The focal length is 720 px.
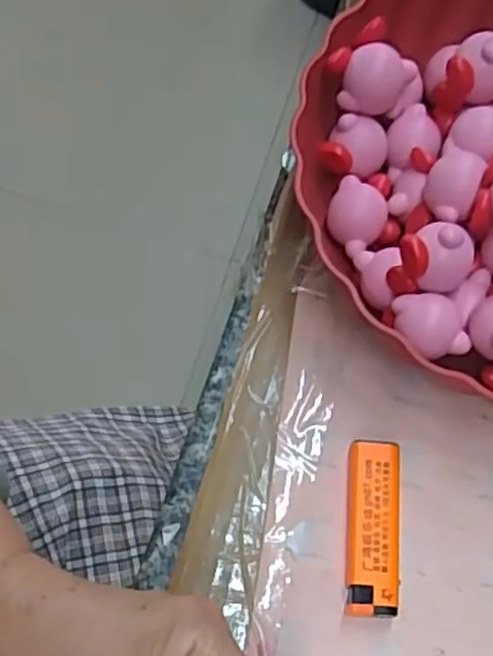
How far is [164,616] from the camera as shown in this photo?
0.239 m

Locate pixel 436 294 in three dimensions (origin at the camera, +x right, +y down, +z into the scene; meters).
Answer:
(0.085, -0.011, 0.333)

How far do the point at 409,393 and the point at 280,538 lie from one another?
9.8 centimetres

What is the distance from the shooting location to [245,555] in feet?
1.024

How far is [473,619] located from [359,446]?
9.5 centimetres

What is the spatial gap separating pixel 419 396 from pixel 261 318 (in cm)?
8.7

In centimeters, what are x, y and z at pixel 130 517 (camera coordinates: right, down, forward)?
(-7.1, 11.8, 42.5)

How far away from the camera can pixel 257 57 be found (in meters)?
1.840

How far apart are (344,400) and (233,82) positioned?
5.616ft

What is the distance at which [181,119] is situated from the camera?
210.8cm

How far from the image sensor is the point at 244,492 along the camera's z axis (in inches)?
12.97

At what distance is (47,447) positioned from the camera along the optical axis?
44.7 centimetres

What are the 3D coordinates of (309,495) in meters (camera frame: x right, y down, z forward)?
(0.030, 0.081, 0.331)

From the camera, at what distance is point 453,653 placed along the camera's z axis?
297 millimetres

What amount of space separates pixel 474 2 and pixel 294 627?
1.124ft

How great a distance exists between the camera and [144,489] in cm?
43.8

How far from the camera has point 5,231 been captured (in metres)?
1.443
